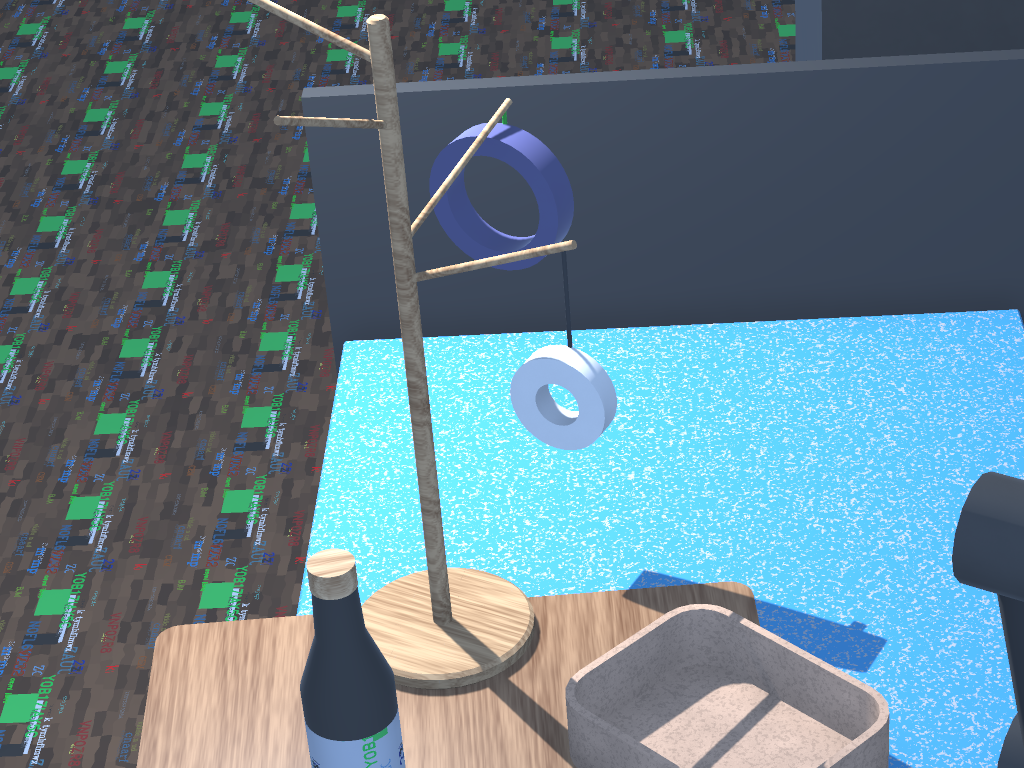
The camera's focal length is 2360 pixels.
(1) how far away is the bottle @ column 346, row 676 from the camera in this shot
Solution: Approx. 1.46 m.
(2) For this image, determine the depth of pixel column 48, row 725.
Solution: Approx. 3.19 m.
(3) Is the separation between pixel column 444, row 306 and the camera under 2.7 m? Yes or no?
Solution: Yes.
(4) Pixel column 594, row 536 is how far from the camera?
Solution: Approx. 1.85 m.
(5) From the camera's point of view, which is nearer: pixel column 682, row 252 or pixel column 799, row 738?
Solution: Pixel column 799, row 738.
(6) For the log: distance between the bottle @ column 346, row 676 and pixel column 309, row 48?
Solution: Approx. 3.75 m.
(7) Estimate how far pixel column 48, row 725 lies from pixel column 595, row 400 in the physical scene.
Solution: Approx. 1.83 m.
(8) How far away from the viewer does pixel column 309, row 48 sit?
Solution: Approx. 5.09 m.
